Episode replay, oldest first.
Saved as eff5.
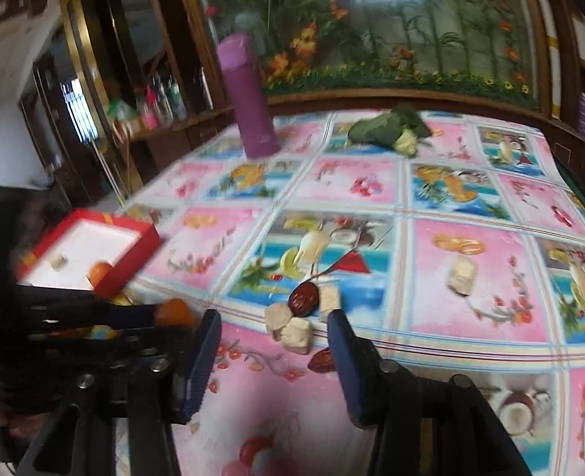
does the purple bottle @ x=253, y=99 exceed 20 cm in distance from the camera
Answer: yes
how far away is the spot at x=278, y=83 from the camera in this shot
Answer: approx. 115.8 cm
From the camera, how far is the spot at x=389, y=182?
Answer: approx. 29.5 cm
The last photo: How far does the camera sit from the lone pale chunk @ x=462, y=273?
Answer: approx. 14.7 cm
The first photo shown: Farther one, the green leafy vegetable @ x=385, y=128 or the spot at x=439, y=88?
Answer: the spot at x=439, y=88
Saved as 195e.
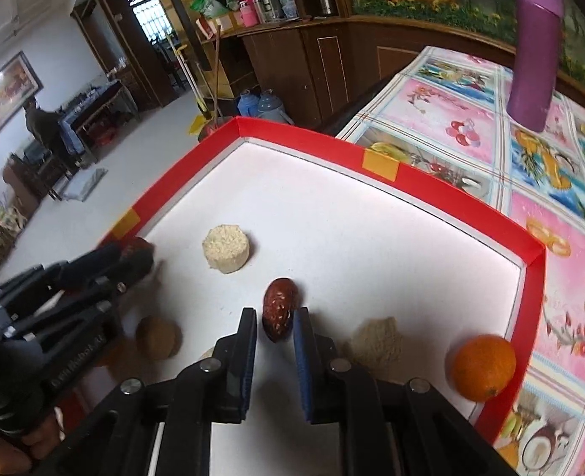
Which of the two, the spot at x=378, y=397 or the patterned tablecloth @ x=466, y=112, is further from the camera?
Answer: the patterned tablecloth @ x=466, y=112
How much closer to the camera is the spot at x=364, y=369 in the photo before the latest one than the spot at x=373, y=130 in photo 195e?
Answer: 13.7 cm
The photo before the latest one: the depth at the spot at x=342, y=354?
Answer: approx. 9.0 cm
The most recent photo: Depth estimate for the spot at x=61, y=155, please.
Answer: approx. 203.1 cm
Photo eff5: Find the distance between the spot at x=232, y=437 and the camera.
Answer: approx. 11.0 cm
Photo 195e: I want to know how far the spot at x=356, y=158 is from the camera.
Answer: approx. 16.2 cm
